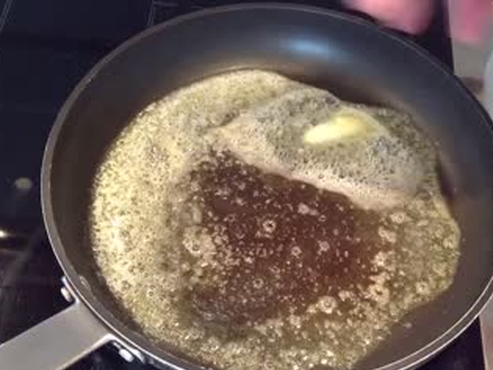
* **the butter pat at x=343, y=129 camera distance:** 72.6 cm
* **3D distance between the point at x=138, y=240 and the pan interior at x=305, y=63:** 16.6 cm
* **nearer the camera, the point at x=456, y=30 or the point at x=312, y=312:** The point at x=312, y=312
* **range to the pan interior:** 75.4 cm
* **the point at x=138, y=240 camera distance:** 65.8 cm
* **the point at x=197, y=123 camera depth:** 71.5 cm
